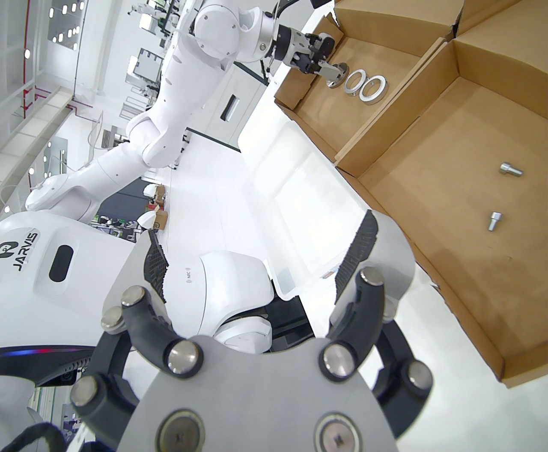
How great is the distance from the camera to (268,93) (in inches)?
28.26

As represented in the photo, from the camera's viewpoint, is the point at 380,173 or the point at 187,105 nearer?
the point at 380,173

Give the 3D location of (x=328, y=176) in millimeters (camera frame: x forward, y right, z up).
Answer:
(427, 134, 85)

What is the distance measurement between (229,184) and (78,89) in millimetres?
6406

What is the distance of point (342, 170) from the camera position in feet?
1.133

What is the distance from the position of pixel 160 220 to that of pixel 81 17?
5.297m

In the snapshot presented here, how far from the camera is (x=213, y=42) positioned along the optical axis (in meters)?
0.334

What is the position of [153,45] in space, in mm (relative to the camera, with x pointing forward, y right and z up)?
(5114, -2876, 4478)

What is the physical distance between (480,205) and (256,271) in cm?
46.6

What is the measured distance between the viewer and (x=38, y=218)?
34.2 centimetres

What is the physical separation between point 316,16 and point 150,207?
481.6cm

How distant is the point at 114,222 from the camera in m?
3.941

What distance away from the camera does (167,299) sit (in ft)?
1.355

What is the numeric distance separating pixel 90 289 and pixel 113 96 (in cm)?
780.2

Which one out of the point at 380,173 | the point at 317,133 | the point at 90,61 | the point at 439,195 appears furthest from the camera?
the point at 90,61

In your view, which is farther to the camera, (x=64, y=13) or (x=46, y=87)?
(x=46, y=87)

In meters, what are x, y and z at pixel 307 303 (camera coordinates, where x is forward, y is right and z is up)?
(0.412, 0.086, -0.175)

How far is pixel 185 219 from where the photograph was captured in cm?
373.6

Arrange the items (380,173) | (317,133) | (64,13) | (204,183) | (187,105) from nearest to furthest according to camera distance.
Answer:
(380,173) < (187,105) < (317,133) < (204,183) < (64,13)

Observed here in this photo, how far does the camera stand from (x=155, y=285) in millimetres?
92

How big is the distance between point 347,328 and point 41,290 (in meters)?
0.425

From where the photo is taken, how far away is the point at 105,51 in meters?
4.985
